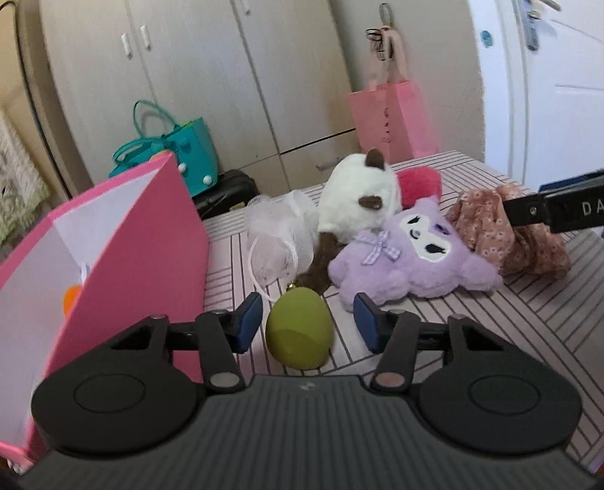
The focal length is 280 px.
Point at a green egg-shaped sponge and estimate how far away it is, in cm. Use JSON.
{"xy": [298, 323], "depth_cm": 15.0}
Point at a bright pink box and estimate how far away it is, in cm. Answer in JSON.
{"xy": [135, 228], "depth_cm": 14.7}
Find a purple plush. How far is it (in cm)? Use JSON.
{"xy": [418, 256], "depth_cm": 17.4}
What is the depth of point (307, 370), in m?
0.158
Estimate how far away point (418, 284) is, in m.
0.169
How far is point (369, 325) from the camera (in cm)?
11.4
